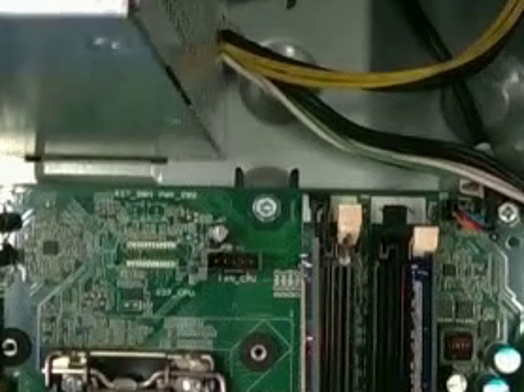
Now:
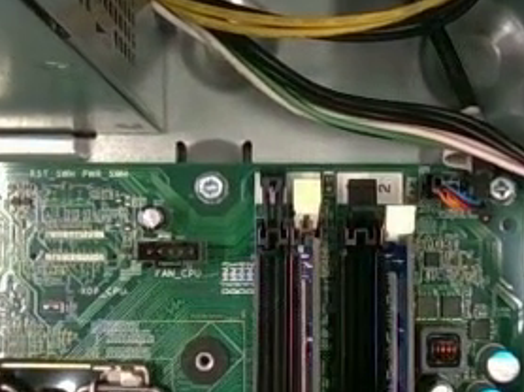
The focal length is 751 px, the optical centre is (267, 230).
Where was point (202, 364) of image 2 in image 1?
[257, 355]
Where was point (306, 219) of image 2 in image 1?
[347, 237]
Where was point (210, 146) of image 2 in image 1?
[263, 172]
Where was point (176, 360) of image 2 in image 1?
[235, 351]
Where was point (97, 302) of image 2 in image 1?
[169, 302]
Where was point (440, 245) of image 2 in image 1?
[455, 259]
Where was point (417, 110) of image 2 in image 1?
[439, 146]
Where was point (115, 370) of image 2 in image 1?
[185, 358]
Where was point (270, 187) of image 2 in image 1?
[317, 209]
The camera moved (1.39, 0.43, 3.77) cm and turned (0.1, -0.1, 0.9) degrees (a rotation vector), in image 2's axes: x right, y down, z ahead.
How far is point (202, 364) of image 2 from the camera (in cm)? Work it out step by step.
In image 1: (257, 355)
Lens distortion: small
Without the rotation = (257, 355) rotated by (-0.1, 0.1, -0.9) degrees = (260, 356)
Shift in x = 260 - 202 = 58 px
Pixels from centre = 260 - 267 = -7 px
Depth = (focal length * move right - pixels from centre * move ahead) / shift = (751 * 1.39 - (-7) * 3.77) / 58 = (1043.89 - (-26.39)) / 58 = 1070.28 / 58 = 18.5 cm
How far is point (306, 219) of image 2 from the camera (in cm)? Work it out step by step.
In image 1: (347, 237)
Lens distortion: small
Without the rotation = (347, 237) rotated by (-0.1, 0.1, -0.9) degrees = (348, 237)
Shift in x = 348 - 306 = 42 px
Pixels from centre = 348 - 267 = 81 px
Depth = (focal length * move right - pixels from centre * move ahead) / shift = (751 * 1.39 - 81 * 3.77) / 42 = (1043.89 - 305.37) / 42 = 738.52 / 42 = 17.6 cm
